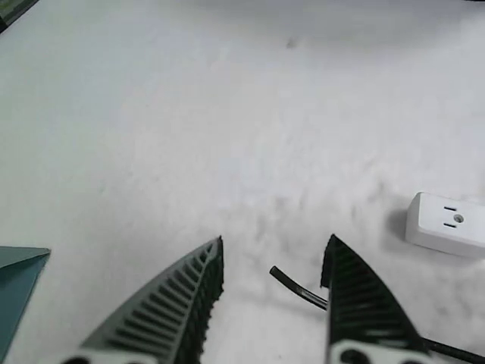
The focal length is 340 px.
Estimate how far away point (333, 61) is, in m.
0.334
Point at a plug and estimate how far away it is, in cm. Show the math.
Location: (442, 224)
Opposite edges: (442, 251), (453, 200)
Size in pixels = √((453 - 442)² + (251 - 200)²) = 52 px
Physical size ≈ 3.3 cm
Distance from the camera = focal length × physical size / size in pixels = 340 × 3.3 / 52 = 21.6 cm
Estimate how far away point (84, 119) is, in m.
0.321
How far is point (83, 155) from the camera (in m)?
0.295
